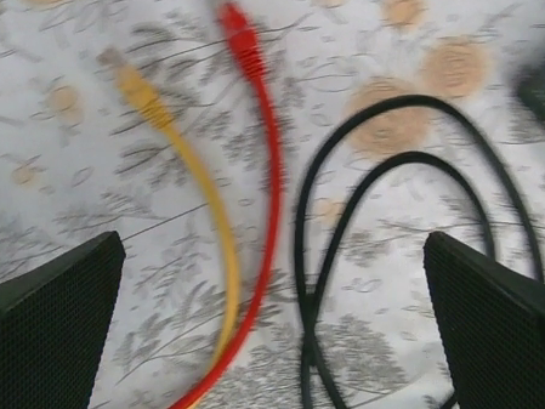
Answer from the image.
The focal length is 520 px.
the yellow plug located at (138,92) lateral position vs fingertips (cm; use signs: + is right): -6.2
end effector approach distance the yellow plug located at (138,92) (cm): 9.5
